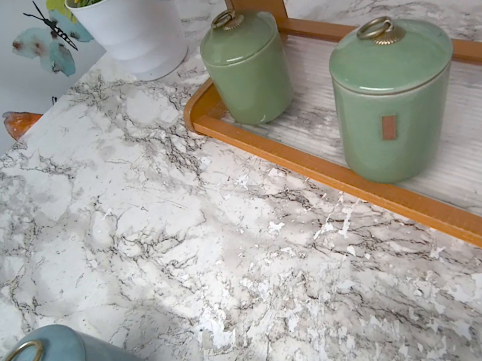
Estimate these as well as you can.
How far away from the viewer does the sage green canister at (x=389, y=65) sit?
[A] 0.123 m
[B] 0.703 m
[C] 0.220 m
[D] 0.393 m
=> C
Width of the sage green canister at (x=389, y=65) please.
[A] 0.162 m
[B] 0.075 m
=> B
